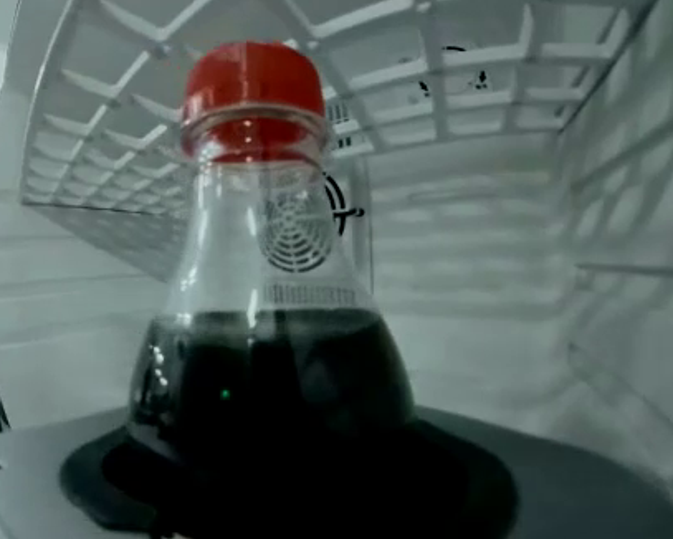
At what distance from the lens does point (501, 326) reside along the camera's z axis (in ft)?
0.474

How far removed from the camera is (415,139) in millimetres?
135

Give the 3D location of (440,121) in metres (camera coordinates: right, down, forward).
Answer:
(0.054, -0.072, 0.114)

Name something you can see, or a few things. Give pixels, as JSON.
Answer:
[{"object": "dark cola bottle", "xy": [265, 389]}, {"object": "white wire shelf", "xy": [432, 57]}]

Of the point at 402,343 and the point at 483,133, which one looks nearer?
the point at 483,133

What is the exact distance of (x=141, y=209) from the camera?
0.204 meters

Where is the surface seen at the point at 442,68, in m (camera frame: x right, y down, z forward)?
(0.041, -0.072, 0.077)

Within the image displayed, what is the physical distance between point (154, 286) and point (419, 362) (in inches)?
10.60

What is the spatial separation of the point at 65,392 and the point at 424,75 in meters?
0.337

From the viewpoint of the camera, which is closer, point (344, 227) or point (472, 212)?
point (472, 212)

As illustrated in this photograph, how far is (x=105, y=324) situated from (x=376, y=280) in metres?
0.255

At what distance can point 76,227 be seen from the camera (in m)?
0.154

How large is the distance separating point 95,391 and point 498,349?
340 mm

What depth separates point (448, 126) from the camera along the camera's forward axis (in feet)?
0.396

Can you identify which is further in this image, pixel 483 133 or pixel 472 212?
pixel 472 212

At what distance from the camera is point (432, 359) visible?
16.2 cm

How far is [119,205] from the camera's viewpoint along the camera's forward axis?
0.601 ft

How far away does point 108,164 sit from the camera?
109 mm
